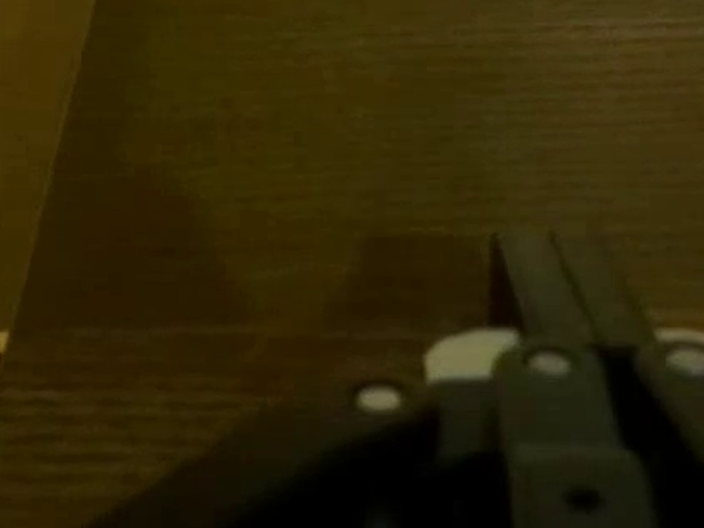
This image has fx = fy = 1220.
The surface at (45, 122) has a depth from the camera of 50.8 cm.
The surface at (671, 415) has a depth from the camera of 12.0 cm.
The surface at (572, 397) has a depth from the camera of 12.3 cm.
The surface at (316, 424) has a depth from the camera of 11.8 cm.
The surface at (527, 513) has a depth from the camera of 9.9 cm.
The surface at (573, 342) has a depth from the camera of 13.5 cm.
